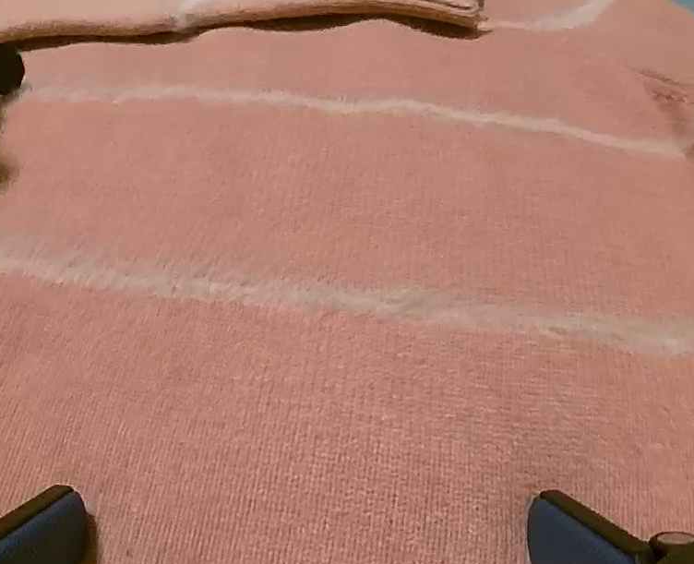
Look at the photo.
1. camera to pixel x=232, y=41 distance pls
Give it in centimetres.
Estimated at 26.7cm.
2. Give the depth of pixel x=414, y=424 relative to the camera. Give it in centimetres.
It's roughly 15.3cm from the lens.
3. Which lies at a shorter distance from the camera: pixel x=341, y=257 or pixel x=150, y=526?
Pixel x=150, y=526, I think.
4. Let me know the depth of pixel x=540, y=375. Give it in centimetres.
About 16.2cm.
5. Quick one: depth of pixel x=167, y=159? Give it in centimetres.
21.4cm.
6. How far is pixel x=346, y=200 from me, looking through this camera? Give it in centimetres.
Estimated at 20.2cm.
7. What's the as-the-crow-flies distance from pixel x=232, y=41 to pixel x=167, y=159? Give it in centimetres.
It comes to 8.0cm.
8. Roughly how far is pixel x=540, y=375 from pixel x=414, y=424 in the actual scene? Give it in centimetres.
Estimated: 3.5cm.
